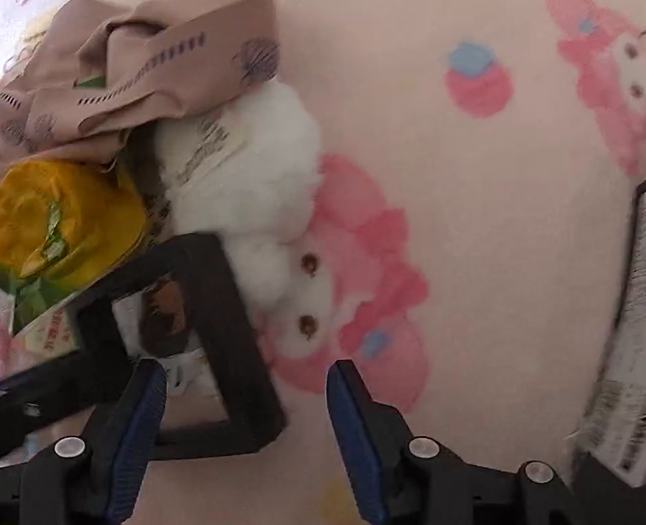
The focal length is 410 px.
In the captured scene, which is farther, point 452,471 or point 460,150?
point 460,150

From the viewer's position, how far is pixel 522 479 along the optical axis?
7.1 centimetres

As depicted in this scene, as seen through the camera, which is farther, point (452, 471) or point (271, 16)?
point (271, 16)

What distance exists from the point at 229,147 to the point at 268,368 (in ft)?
0.242

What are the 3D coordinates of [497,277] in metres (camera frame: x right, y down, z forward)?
(0.057, 0.005, 0.125)

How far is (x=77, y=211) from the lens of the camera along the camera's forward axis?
0.114 meters

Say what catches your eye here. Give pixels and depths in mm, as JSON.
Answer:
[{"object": "cloth", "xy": [130, 80], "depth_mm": 116}, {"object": "white fluffy toy", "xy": [250, 167], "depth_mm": 125}, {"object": "pink cartoon-print blanket", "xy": [483, 40], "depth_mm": 137}]

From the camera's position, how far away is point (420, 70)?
0.459ft

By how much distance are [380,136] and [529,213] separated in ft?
0.191

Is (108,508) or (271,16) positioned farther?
(271,16)

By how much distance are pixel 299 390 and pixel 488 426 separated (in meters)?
0.064

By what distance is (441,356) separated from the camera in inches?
4.88

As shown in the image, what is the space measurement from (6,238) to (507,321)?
17.7 cm

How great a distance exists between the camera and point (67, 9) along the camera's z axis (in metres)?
0.167

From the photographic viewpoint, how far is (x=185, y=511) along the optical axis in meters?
0.128

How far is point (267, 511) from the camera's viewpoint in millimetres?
124

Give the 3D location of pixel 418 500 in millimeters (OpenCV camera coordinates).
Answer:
(21, 46, 70)

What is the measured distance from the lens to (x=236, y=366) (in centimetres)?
11.4
